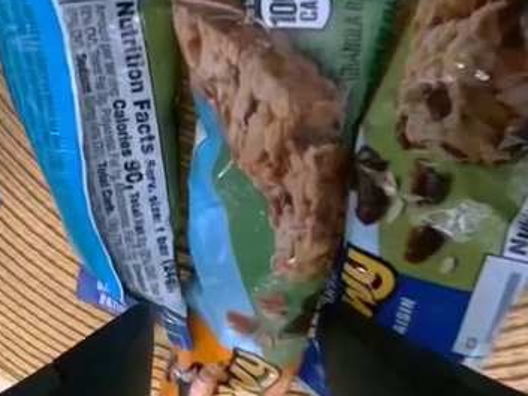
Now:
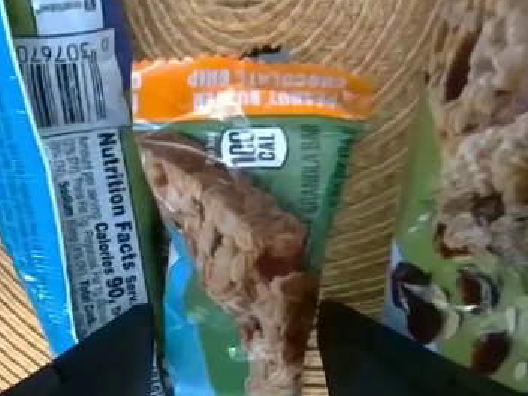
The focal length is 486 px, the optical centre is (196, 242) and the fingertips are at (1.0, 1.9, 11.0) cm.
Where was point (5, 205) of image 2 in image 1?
[20, 77]
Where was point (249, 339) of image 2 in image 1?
[278, 214]
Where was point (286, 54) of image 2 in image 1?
out of view
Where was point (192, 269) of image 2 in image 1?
[222, 143]
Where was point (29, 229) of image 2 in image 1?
[45, 103]
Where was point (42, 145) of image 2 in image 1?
[59, 9]
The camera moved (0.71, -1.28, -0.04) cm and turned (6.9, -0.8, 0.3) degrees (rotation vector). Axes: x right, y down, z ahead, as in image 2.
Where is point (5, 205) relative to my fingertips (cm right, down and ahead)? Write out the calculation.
Same point in image 1: (20, 77)
Lens distortion: small
Without the rotation = (20, 77) rotated by (-6.9, 0.8, -0.3) degrees = (32, 141)
Shift in y = 141 - 205 = -64 px
Pixels from centre = 141 - 242 = -101 px
Depth = (focal length * move down - pixels from centre * move ahead) / shift = (486 * (-1.28) - (-101) * (-0.04)) / (-64) = (-622.08 - 4.04) / (-64) = -626.12 / (-64) = 9.8 cm
Right of the camera = (x - centre x) * depth / focal length = (5 - 196) * 9.8 / 486 = -3.9 cm
Down from the camera = (y - centre y) * depth / focal length = (205 - 242) * 9.8 / 486 = -0.7 cm
Offset = (right, down, depth) - fingertips = (-3.9, -0.7, 9.8) - (1.0, 1.9, 11.0) = (-4.9, -2.6, -1.2) cm
Between the fingers? no
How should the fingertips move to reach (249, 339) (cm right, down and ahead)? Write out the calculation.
Same point in image 1: (278, 214)
Lens distortion: small
Without the rotation = (278, 214) rotated by (-6.9, 0.8, -0.3) degrees = (285, 272)
Shift in y = 272 - 339 = -67 px
Pixels from centre = 272 - 242 = 30 px
Depth = (focal length * move down - pixels from centre * move ahead) / shift = (486 * (-1.28) - 30 * (-0.04)) / (-67) = (-622.08 - (-1.2)) / (-67) = -620.88 / (-67) = 9.3 cm
Right of the camera = (x - centre x) * depth / focal length = (249 - 196) * 9.3 / 486 = 1.0 cm
Down from the camera = (y - centre y) * depth / focal length = (339 - 242) * 9.3 / 486 = 1.9 cm
Offset = (right, down, depth) - fingertips = (1.0, 1.9, 9.3) - (1.0, 1.9, 11.0) = (0.0, 0.0, -1.7) cm
Between the fingers? yes
